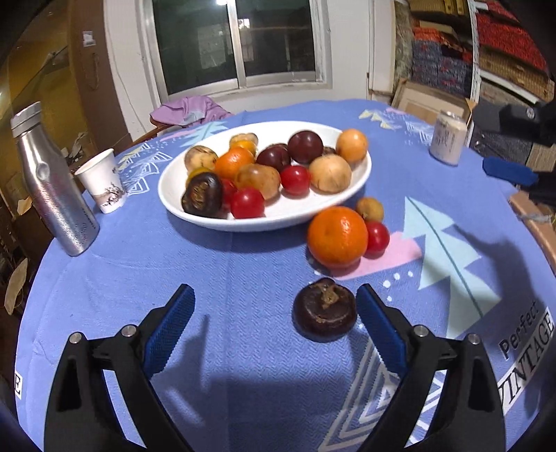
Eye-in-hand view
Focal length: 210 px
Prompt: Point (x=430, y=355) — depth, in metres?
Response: 0.05 metres

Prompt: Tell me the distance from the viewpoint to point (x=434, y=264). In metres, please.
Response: 0.15 metres

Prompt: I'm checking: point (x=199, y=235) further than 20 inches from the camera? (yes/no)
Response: No

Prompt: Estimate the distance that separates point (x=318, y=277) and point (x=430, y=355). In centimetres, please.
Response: 11 centimetres

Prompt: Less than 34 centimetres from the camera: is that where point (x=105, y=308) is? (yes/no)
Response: Yes

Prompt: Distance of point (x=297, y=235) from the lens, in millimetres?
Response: 191 millimetres

